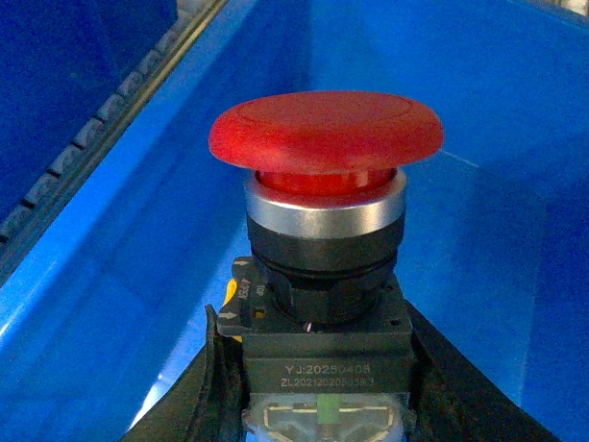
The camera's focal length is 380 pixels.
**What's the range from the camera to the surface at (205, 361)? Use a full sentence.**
Seen from the camera, the surface at (205, 361) lies at a depth of 7.1 cm.

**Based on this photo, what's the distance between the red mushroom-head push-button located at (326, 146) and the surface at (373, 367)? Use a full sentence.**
In the real scene, the red mushroom-head push-button located at (326, 146) and the surface at (373, 367) are separated by 4.5 cm, point to point.

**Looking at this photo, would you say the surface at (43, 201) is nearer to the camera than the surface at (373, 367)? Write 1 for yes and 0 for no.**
0

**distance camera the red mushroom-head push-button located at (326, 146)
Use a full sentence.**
From where the picture was taken, the red mushroom-head push-button located at (326, 146) is about 6.1 cm away.

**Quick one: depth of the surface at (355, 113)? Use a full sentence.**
The camera is separated from the surface at (355, 113) by 6.9 cm.

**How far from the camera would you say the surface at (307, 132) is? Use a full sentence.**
The distance from the camera to the surface at (307, 132) is 6.3 cm.

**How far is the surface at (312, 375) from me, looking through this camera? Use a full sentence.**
From the lens, the surface at (312, 375) is about 7.6 cm away.

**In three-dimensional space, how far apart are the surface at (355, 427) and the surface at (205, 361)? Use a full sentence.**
Measured point to point, the surface at (355, 427) and the surface at (205, 361) are 3.5 cm apart.

